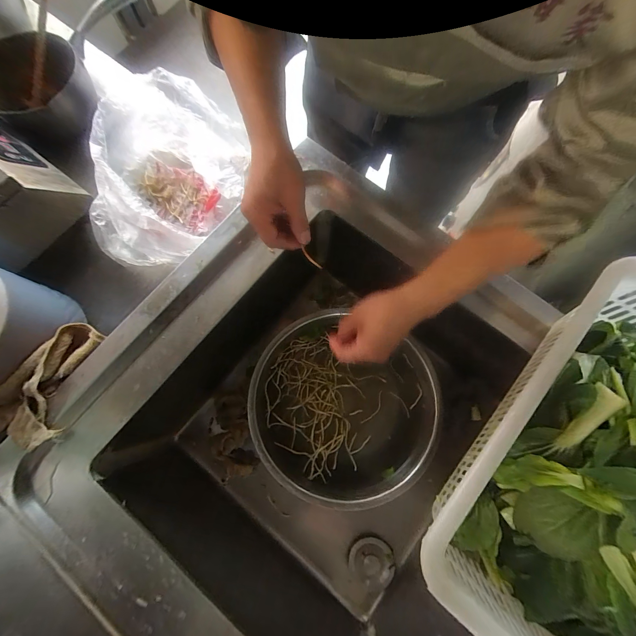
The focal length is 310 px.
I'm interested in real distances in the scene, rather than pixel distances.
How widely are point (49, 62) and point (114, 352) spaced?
63.2cm

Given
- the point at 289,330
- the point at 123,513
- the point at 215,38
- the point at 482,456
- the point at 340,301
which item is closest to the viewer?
the point at 482,456

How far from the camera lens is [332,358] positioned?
0.587 metres

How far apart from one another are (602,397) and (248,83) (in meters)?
0.497

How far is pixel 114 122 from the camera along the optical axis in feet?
1.502

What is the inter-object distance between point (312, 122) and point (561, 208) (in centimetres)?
52.5

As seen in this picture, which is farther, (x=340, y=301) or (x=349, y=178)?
(x=340, y=301)

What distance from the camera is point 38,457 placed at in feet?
1.317

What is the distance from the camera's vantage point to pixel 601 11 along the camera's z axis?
0.165m

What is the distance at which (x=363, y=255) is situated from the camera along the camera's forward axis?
2.335 feet

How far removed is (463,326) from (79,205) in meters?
0.682

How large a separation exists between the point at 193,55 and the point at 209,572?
1.943 m

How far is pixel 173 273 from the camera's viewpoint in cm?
44.7

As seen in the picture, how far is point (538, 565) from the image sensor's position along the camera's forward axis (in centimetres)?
31.7

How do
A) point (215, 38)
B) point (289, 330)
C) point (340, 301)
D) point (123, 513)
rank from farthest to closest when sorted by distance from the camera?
point (340, 301) > point (289, 330) > point (123, 513) > point (215, 38)

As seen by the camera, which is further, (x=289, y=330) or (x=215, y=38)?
(x=289, y=330)

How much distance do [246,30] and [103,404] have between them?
484mm

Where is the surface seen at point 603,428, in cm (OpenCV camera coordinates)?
(27.9, 10.8, 29.9)

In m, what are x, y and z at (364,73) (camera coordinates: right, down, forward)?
(0.051, -0.267, 0.335)

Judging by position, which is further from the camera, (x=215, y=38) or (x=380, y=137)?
(x=380, y=137)

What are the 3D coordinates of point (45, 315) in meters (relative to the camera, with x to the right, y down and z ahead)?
(-0.380, -0.004, 0.428)

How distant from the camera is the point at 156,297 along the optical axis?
440 millimetres

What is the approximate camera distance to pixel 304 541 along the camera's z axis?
0.607m
